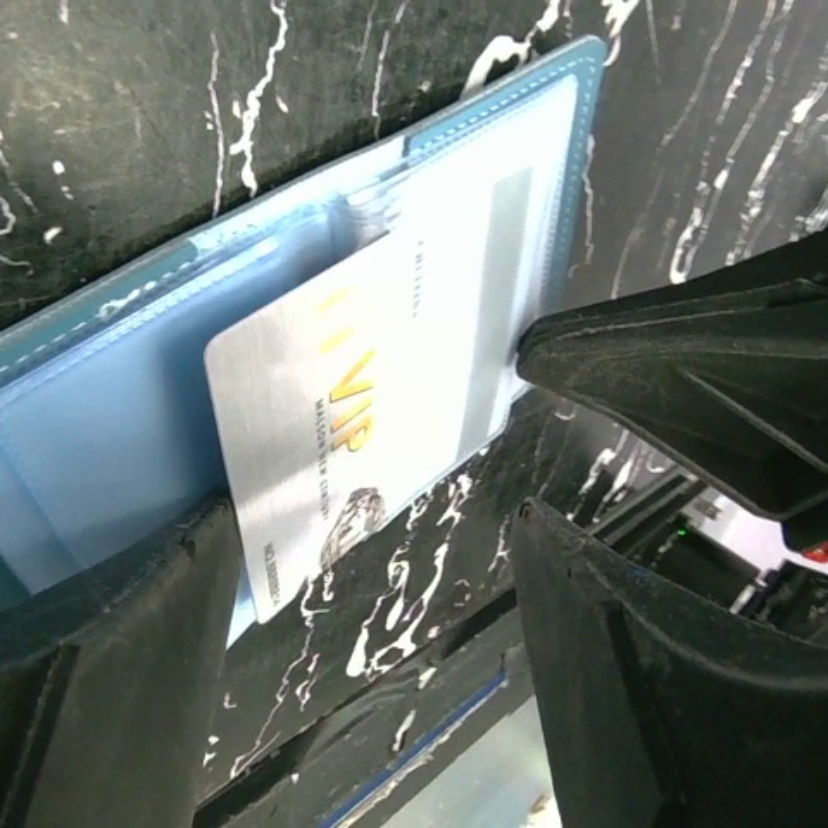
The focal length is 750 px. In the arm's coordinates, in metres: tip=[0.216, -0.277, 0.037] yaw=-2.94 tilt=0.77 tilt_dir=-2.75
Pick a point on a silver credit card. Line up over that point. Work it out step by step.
Silver credit card: pixel (356, 406)
Where the gripper would land: (326, 473)
Offset right in the image ≈ 0.009 m
Offset up in the image ≈ 0.013 m
Image right, in the arm's axes = (cos(yaw), sin(yaw)) = (cos(-2.94), sin(-2.94)) = (-0.980, -0.200)
Image up, in the arm's axes = (-sin(yaw), cos(yaw)) = (0.200, -0.980)
Move = offset right * image right + offset up * image up = 0.009 * (-0.980, -0.200) + 0.013 * (0.200, -0.980) = (-0.006, -0.015) m
New position = tip + move = (0.216, -0.277) + (-0.006, -0.015) = (0.210, -0.292) m
Length of the move = sqrt((-0.006)^2 + (-0.015)^2) = 0.016 m
Lined up to begin with (within 0.02 m)? 0.016 < 0.02, so yes
